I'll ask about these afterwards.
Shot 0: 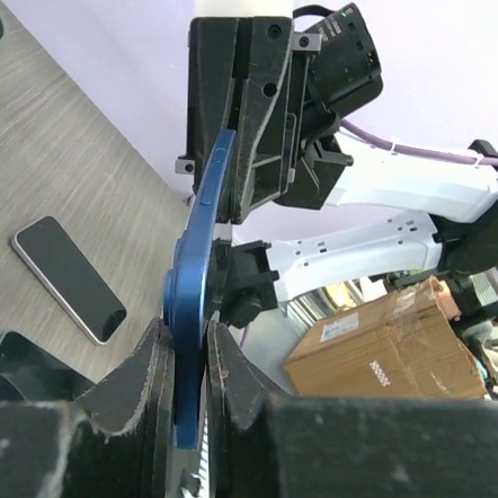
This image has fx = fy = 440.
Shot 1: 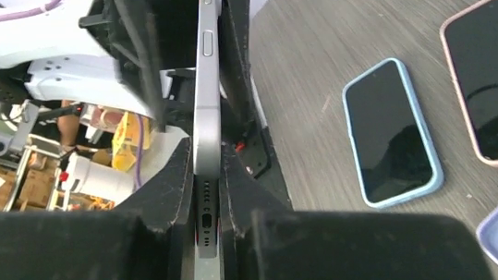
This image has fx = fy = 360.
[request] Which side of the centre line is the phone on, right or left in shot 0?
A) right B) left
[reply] B
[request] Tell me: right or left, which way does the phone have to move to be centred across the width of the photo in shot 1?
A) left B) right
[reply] A
